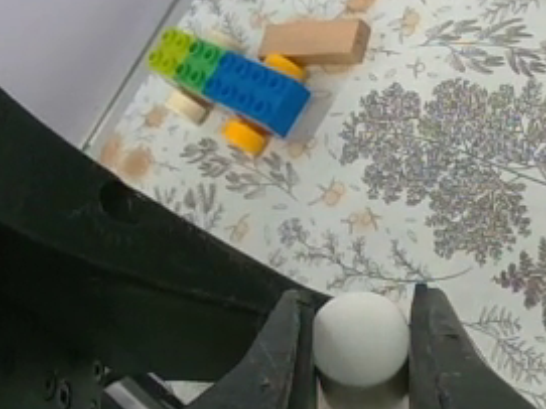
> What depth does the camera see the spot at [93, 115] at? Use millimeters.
709 mm
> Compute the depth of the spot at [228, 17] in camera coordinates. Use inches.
24.7 in
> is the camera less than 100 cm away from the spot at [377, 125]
yes
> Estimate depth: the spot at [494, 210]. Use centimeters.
44.6 cm
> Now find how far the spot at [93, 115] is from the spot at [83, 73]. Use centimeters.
4.9 cm
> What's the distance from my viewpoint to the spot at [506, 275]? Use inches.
16.9 in
